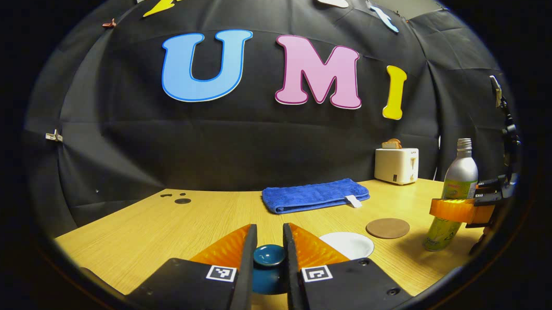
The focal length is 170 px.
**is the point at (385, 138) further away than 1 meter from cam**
nope

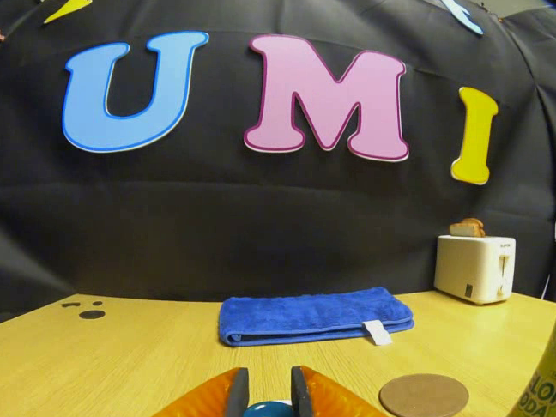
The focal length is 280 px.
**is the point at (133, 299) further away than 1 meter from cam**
nope

